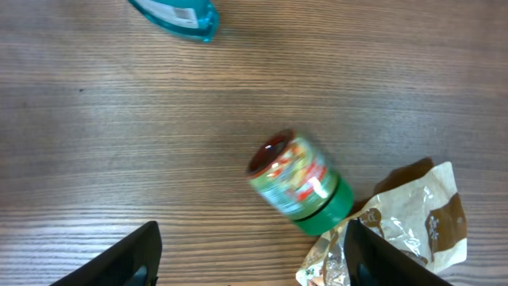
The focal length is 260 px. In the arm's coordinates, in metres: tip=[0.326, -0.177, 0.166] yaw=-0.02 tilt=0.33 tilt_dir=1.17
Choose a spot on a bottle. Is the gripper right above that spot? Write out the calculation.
Bottle: at (294, 177)
Where the gripper would land: (231, 150)
Gap right in the image: about 0.049 m
Gap up in the image: about -0.012 m
Image right, in the arm's axes = (cos(yaw), sin(yaw)) = (cos(-0.02), sin(-0.02)) = (1.000, -0.020)
Image up, in the arm's axes = (-sin(yaw), cos(yaw)) = (0.020, 1.000)
Move = gap right * image right + gap up * image up = 0.049 * (1.000, -0.020) + (-0.012) * (0.020, 1.000) = (0.049, -0.013) m
Target = tip + move = (0.326, -0.177) + (0.049, -0.013) = (0.375, -0.190) m
Distance to move = sqrt(0.049^2 + (-0.013)^2) = 0.051 m
Lined up (within 0.02 m)? 0.051 >= 0.02, so no
